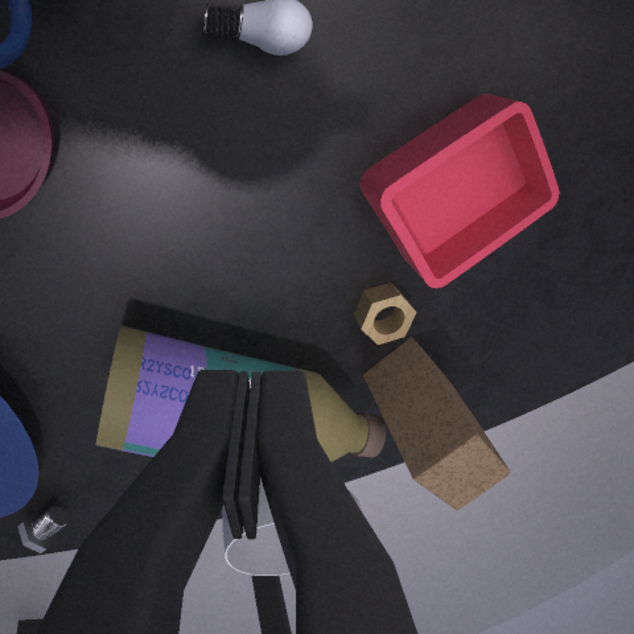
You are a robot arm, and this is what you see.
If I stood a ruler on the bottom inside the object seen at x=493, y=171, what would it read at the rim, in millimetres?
Roughly 28mm

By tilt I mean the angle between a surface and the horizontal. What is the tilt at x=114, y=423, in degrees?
Roughly 9 deg

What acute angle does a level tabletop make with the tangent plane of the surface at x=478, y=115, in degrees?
Roughly 90 deg

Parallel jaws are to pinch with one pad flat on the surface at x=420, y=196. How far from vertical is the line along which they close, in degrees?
Roughly 0 deg

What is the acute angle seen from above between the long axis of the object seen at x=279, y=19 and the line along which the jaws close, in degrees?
Roughly 7 deg

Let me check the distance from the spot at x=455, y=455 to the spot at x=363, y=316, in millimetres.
Roughly 99mm

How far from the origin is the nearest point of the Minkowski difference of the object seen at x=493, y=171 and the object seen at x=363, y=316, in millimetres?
Roughly 17mm

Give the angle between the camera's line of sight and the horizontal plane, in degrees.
Roughly 56 deg

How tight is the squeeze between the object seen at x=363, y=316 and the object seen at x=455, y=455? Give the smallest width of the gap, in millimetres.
Roughly 18mm

